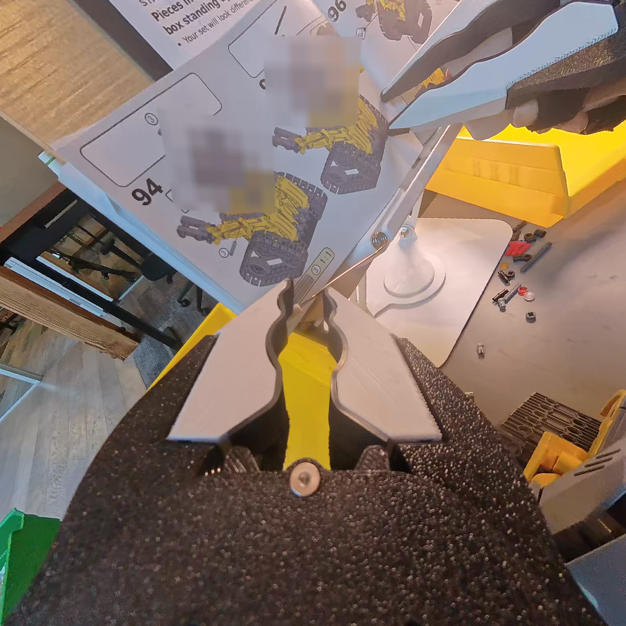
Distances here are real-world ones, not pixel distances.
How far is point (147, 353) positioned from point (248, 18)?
7.554 feet

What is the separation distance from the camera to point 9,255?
1.100m

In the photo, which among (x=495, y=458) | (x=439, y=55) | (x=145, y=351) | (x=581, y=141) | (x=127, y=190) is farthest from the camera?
(x=145, y=351)

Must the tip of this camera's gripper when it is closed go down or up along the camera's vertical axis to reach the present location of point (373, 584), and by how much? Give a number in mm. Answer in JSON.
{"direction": "down", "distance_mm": 56}

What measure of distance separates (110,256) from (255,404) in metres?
4.626

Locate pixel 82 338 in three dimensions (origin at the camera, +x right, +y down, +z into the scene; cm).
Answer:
(-168.9, 18.5, 192.6)

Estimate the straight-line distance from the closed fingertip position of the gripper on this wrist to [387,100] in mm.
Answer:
142

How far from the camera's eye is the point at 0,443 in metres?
2.402

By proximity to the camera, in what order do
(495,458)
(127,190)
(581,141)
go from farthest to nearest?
(581,141) > (127,190) > (495,458)

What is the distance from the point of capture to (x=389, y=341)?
0.094 metres

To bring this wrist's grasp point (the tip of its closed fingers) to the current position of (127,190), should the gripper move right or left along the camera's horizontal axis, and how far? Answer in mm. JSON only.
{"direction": "left", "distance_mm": 81}

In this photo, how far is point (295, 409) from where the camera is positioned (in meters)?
0.317

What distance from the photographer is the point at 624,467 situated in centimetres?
6.3

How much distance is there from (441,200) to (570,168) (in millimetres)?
142

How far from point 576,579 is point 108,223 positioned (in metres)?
2.109

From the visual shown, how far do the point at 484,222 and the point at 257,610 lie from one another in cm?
40.6

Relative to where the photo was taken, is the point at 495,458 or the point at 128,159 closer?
the point at 495,458

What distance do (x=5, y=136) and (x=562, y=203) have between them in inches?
145.59

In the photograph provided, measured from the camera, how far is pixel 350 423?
70 mm

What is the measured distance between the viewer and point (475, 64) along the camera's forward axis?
5.57 inches

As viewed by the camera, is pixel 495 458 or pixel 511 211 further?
pixel 511 211

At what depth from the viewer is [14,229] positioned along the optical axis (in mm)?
999

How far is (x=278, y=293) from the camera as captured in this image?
122 millimetres

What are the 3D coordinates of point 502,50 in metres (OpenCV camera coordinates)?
(0.118, -0.164, 0.164)

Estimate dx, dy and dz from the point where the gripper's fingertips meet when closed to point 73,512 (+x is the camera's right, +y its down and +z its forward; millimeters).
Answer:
(-46, 53, -102)

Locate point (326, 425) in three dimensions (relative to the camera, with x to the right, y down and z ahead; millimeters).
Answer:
(15, 123, 285)

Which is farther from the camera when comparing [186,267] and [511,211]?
[511,211]
